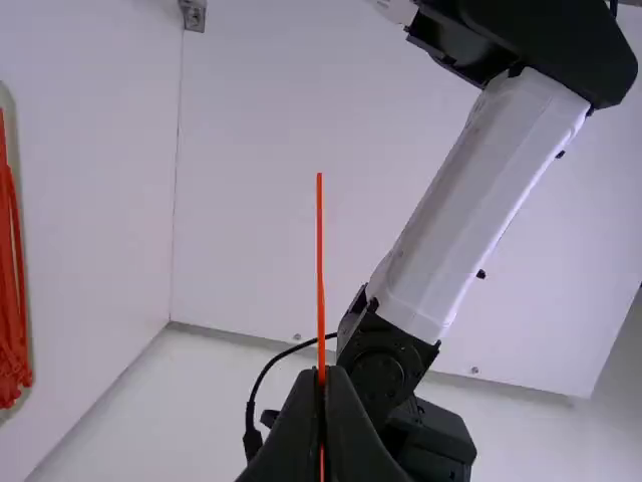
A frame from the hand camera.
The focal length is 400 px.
nearest pick (the spot at pixel [338, 420], the spot at pixel [461, 80]): spot at pixel [338, 420]
the spot at pixel [178, 220] z distance from camera (cm): 83.5
line length the spot at pixel [342, 402] to the spot at pixel [178, 220] (cm): 82.6
the spot at pixel [541, 206]–the spot at pixel [338, 420] distance (cm): 83.5
the spot at pixel [392, 219] depth estimate (cm): 80.4
the spot at pixel [541, 206] vs the spot at pixel [342, 402] farther: spot at pixel [541, 206]
depth reading for the spot at pixel [533, 311] (cm): 84.8
distance the spot at pixel [392, 219] to the spot at pixel [461, 80] (cm): 28.5
